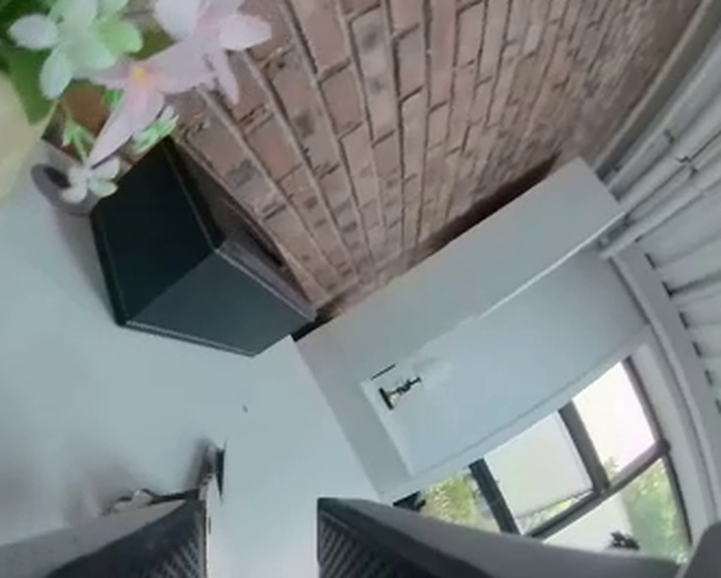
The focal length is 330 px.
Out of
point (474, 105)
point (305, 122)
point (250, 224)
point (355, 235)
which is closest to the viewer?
point (250, 224)

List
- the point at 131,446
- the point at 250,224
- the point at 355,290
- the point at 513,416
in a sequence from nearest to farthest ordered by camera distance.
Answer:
the point at 131,446
the point at 250,224
the point at 355,290
the point at 513,416

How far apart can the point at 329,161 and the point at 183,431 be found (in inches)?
18.77

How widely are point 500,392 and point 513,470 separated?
0.737 meters

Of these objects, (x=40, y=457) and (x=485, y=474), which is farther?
(x=485, y=474)

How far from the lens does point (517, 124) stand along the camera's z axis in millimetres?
841

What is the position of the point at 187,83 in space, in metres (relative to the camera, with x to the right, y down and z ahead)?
(-0.070, -0.096, 0.124)

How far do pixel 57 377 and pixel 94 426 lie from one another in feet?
0.107

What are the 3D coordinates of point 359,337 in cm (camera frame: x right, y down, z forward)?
(0.0, 16.4, 112.1)

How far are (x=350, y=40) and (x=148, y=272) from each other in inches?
14.54

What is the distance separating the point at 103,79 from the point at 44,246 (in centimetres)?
13.0

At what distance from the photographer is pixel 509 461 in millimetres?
2344

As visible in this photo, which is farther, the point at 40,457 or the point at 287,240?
the point at 287,240

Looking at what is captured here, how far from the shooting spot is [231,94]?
127mm

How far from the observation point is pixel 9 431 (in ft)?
0.236

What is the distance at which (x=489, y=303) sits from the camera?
1111 mm

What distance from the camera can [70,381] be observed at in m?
0.117

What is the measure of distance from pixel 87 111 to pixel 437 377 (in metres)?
1.764

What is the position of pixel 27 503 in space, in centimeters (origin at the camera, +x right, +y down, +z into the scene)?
(-11.9, 7.9, 6.3)

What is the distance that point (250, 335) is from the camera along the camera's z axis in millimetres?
305

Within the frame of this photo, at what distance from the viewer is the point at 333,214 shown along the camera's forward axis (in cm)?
68.9

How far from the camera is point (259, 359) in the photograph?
38.7 cm

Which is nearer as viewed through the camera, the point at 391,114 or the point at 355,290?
the point at 391,114
